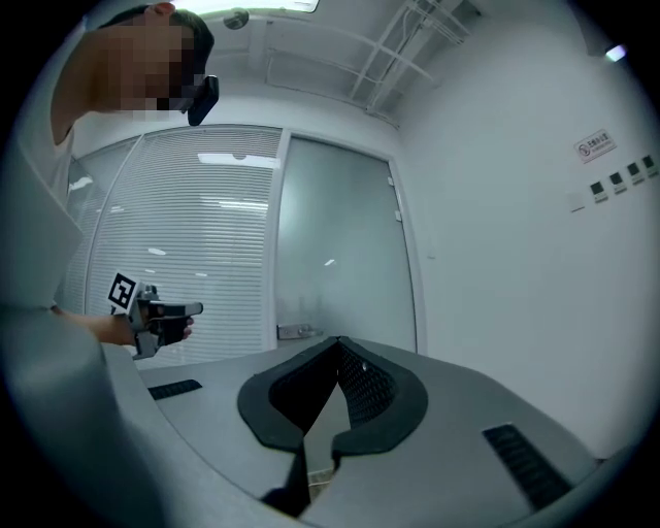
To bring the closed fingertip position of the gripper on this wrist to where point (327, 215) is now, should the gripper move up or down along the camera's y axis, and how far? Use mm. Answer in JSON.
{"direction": "up", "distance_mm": 337}

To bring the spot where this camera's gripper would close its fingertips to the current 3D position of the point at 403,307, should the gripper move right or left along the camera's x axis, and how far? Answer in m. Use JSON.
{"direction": "right", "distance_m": 0.466}

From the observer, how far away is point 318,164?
997 millimetres

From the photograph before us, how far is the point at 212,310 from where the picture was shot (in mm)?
575

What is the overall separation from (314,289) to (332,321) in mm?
195

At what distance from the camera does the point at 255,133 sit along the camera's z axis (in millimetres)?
840

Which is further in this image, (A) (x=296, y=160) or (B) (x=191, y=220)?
(A) (x=296, y=160)

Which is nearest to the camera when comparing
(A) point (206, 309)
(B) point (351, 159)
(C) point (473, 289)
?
(A) point (206, 309)

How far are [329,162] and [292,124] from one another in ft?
1.498

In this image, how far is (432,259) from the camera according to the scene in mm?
1068

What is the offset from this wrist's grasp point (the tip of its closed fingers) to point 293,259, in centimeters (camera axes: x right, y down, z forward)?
(-20.1, -6.4, 68.5)

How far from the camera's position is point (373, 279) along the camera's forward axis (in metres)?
0.919

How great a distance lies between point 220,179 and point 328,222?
0.682 meters

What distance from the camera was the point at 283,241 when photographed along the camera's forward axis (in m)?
0.792

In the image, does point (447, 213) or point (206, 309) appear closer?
point (206, 309)

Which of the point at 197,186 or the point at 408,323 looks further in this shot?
the point at 408,323

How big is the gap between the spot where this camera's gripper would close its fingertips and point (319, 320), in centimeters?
70.3

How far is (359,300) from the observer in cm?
85.9

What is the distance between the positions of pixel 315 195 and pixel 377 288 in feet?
2.279

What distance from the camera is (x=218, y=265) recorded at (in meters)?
0.625

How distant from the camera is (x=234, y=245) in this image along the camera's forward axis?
67.0 centimetres

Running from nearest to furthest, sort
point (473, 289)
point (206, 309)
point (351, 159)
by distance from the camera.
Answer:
point (206, 309), point (473, 289), point (351, 159)

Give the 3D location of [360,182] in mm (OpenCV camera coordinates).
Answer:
(202, -597, 1082)

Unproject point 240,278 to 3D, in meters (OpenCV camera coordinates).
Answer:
(-0.427, 0.080, 0.651)

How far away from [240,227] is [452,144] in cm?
158.9

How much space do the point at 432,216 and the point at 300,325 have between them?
1227 millimetres

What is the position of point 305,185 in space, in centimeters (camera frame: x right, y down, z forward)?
(-17.7, -48.8, 92.3)
